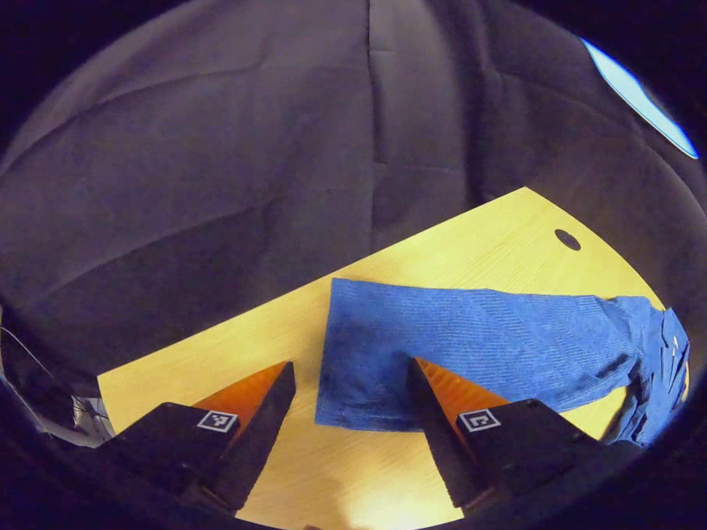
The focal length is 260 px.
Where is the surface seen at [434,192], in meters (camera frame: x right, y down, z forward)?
(0.205, -0.209, 0.588)

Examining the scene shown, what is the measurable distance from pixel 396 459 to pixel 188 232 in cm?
55.2

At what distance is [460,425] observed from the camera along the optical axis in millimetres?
67

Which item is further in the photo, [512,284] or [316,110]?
[316,110]

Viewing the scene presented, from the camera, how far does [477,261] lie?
0.240 meters

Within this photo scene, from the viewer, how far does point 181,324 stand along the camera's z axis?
570mm

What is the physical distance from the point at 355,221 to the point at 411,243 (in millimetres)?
379

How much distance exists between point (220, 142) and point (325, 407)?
0.488 meters

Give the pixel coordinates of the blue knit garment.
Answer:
[656, 364]

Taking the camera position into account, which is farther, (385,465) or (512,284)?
(512,284)

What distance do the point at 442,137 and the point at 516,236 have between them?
1.136 feet

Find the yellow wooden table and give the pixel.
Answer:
(397, 474)

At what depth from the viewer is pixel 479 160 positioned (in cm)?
48.1

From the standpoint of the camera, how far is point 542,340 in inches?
6.63

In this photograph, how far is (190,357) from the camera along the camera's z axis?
0.513 ft

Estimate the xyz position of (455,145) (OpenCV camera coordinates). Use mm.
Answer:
(233, -315, 484)

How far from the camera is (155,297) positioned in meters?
0.476

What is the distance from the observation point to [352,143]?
476 millimetres

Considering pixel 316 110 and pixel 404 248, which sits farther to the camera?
pixel 316 110
